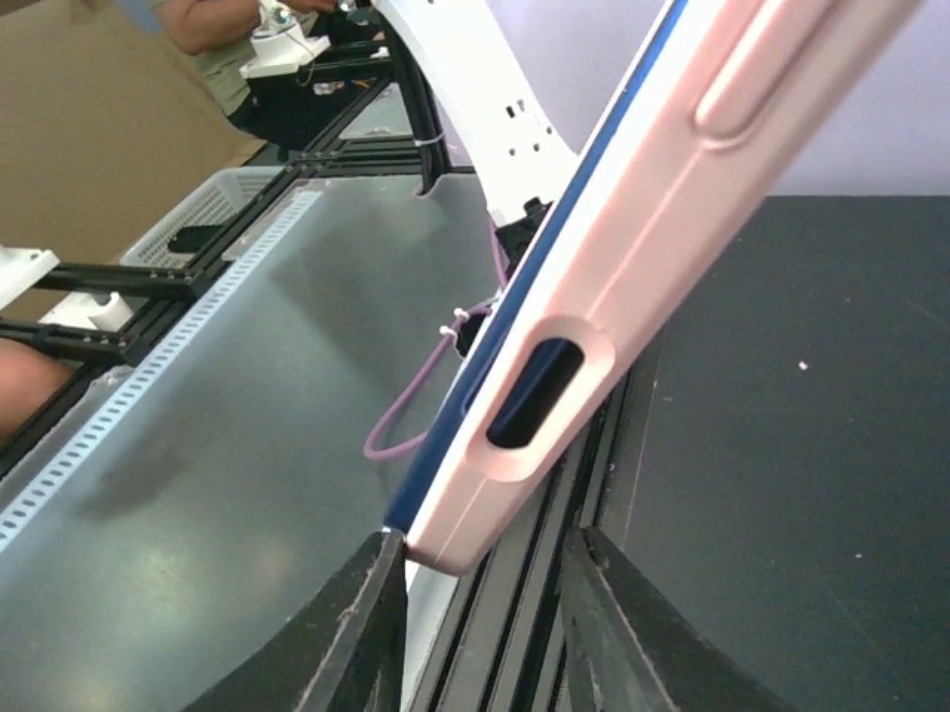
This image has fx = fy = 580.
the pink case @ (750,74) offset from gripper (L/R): Right: 0.8 inches.
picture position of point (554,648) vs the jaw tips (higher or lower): Lower.
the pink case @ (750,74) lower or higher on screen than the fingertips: Higher.
